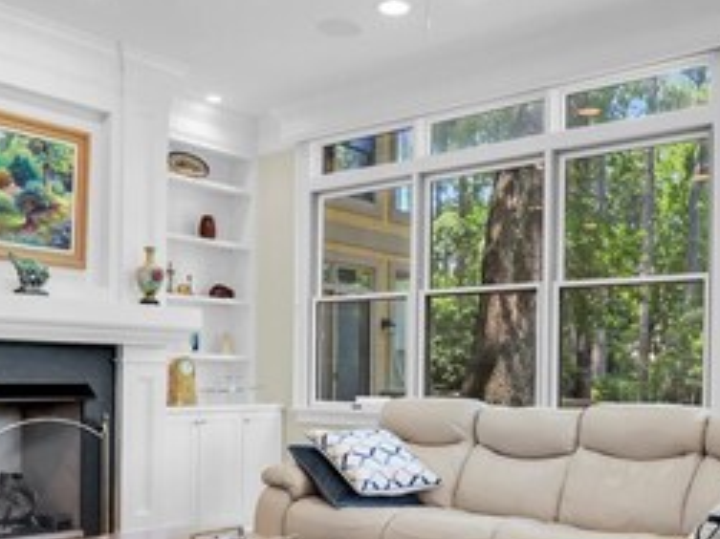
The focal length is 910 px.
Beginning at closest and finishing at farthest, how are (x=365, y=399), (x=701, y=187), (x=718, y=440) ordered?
(x=718, y=440) → (x=701, y=187) → (x=365, y=399)

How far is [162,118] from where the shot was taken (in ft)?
18.5

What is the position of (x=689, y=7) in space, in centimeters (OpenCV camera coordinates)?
(164, -127, 470)

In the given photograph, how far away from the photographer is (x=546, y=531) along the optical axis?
3456 millimetres

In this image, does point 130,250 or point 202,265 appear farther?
point 202,265

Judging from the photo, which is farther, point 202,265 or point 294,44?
point 202,265

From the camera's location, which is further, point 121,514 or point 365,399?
point 365,399

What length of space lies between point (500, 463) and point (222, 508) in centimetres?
227

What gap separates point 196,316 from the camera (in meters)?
5.45

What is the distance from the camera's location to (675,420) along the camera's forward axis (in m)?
3.85

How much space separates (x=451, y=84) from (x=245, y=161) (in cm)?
187

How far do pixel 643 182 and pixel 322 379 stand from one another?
8.49 ft

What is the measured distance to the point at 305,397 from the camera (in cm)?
638

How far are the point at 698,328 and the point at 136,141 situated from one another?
10.9 ft

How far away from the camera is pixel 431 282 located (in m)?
5.95

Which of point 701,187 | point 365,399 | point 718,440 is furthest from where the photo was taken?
point 365,399

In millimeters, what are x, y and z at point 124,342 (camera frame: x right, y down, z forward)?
(-1329, 429, 5161)

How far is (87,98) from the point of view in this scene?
17.4ft

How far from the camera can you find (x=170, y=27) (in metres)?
5.18

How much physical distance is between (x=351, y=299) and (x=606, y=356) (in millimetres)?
1966

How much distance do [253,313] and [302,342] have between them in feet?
1.71

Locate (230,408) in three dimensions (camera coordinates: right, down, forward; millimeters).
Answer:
(-846, 927, 5923)

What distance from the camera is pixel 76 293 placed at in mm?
5170
